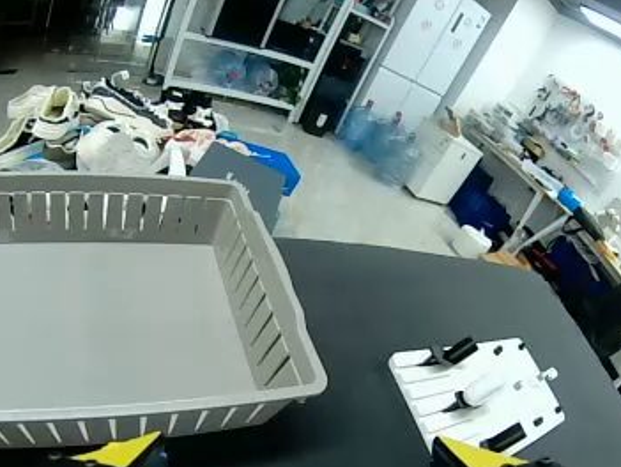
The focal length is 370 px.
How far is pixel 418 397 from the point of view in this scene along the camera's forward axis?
0.345 meters

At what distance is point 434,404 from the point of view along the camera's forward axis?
346 millimetres

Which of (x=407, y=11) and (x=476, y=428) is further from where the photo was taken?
(x=407, y=11)

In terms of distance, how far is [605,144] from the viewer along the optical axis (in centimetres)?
252.1

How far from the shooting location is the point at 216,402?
19.2 centimetres

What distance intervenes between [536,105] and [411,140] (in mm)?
1664

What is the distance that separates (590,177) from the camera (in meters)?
2.655

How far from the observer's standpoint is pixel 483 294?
0.601 meters

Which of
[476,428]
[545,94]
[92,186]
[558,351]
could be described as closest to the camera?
[92,186]

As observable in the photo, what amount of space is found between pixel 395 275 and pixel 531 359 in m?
0.268

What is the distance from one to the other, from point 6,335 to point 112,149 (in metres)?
0.579

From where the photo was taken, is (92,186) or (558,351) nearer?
(92,186)

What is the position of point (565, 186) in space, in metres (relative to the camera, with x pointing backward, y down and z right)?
(-2.551, -0.484, 2.074)

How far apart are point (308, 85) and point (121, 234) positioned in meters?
3.056

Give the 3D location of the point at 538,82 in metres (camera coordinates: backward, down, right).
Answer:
(-3.192, -1.715, 2.362)

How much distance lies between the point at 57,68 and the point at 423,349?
360.6 cm

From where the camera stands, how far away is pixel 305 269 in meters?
0.450

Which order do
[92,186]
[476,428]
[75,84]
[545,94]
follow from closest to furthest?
1. [92,186]
2. [476,428]
3. [75,84]
4. [545,94]

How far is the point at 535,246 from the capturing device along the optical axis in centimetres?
261.6

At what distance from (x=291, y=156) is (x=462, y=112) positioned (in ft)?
6.614

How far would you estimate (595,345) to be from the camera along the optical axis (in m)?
1.699

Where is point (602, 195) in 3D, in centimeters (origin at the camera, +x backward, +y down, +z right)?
(-254.0, -47.2, 253.5)
